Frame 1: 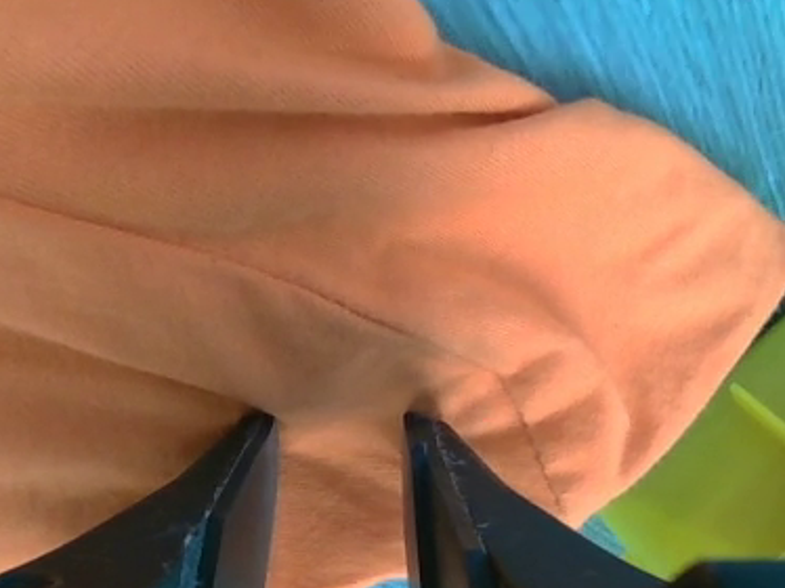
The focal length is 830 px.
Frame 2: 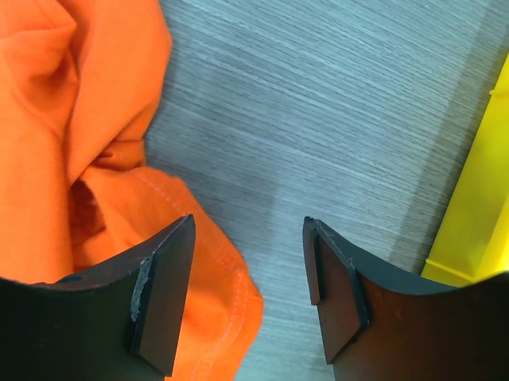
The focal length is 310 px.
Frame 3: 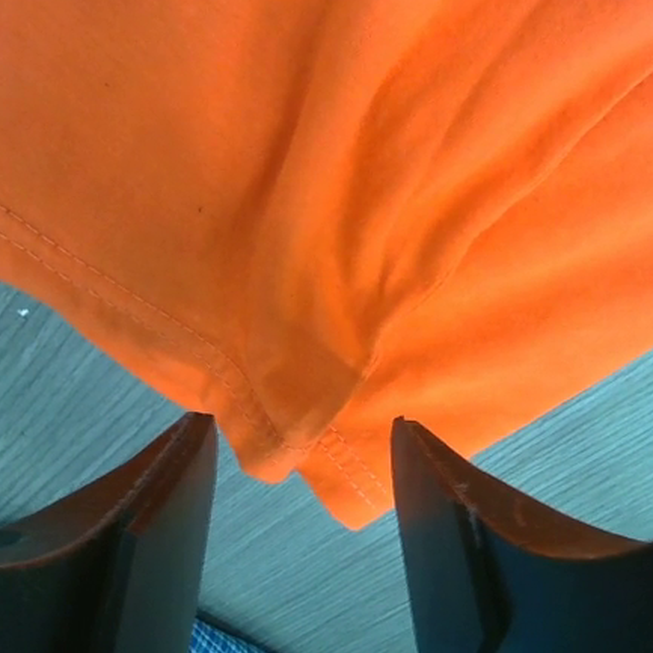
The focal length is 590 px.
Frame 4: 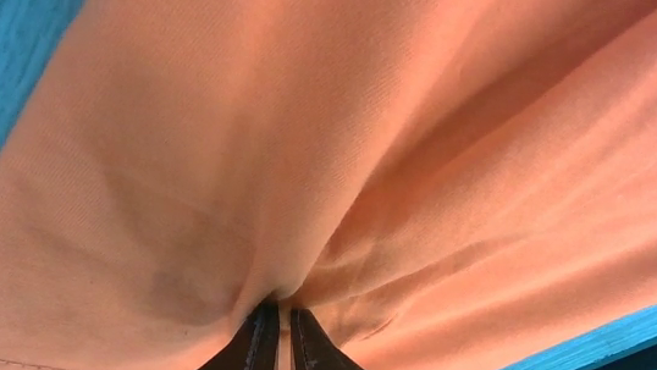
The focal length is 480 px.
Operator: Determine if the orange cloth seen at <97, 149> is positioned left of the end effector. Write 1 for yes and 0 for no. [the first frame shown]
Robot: 1
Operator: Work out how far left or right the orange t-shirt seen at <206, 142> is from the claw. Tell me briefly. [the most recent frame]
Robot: 1.4 cm left, more or less.
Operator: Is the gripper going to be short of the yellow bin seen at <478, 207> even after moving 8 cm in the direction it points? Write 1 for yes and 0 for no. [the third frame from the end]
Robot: 0
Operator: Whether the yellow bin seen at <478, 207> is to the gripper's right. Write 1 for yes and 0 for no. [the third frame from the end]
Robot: 1
